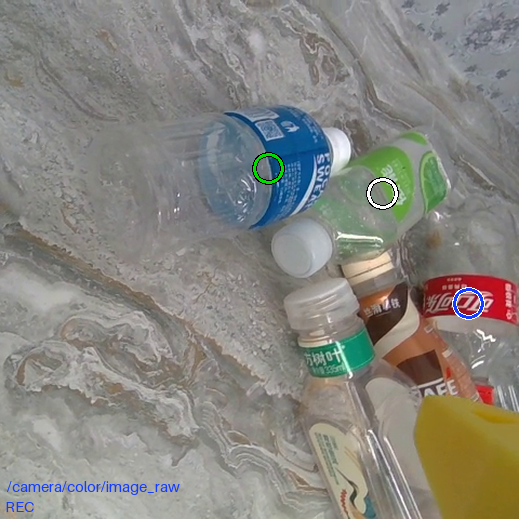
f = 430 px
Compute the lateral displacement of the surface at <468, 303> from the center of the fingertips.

0.191 m to the right, approximately.

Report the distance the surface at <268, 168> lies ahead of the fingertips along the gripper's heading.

About 0.136 m along the axis.

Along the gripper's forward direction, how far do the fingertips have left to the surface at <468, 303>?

Still 0.192 m.

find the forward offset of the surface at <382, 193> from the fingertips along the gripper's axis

About 0.180 m, forward only.

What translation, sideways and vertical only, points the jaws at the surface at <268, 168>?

Jog 0.031 m to the right and 0.023 m up.

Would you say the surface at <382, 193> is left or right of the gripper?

It's right for the surface at <382, 193>.

